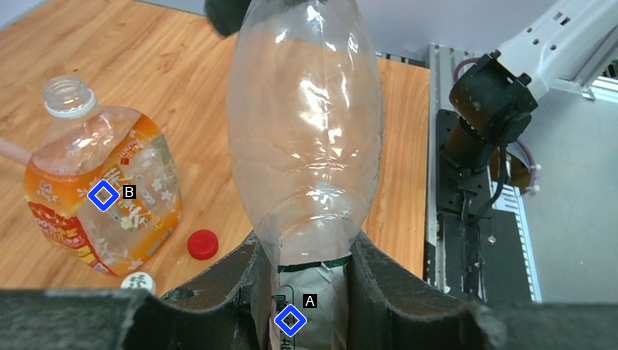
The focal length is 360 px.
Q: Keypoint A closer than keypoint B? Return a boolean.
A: true
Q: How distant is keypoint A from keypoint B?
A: ~26.2 cm
